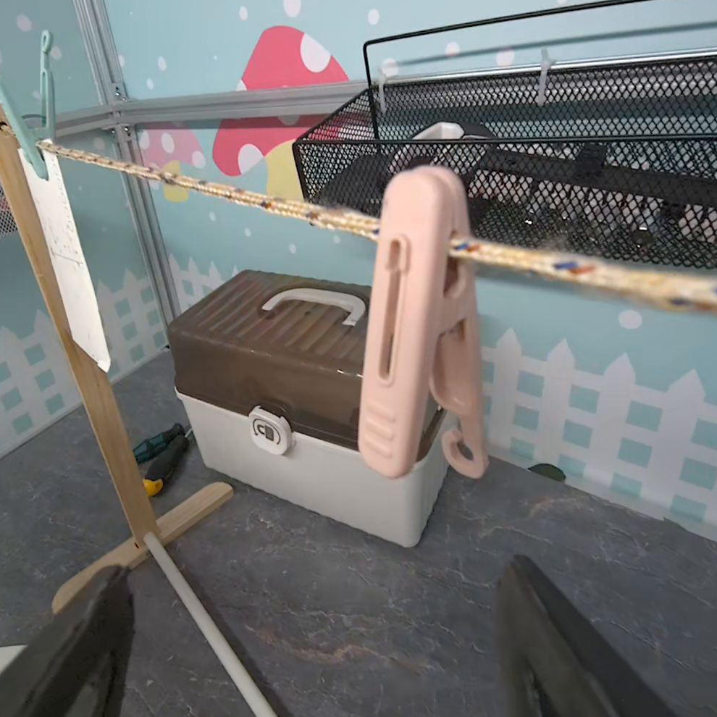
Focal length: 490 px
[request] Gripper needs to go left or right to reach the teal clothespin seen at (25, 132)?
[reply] Left
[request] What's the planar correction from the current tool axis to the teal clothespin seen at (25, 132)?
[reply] Left: 17cm / up: 5cm
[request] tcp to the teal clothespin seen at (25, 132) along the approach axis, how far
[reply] 25cm
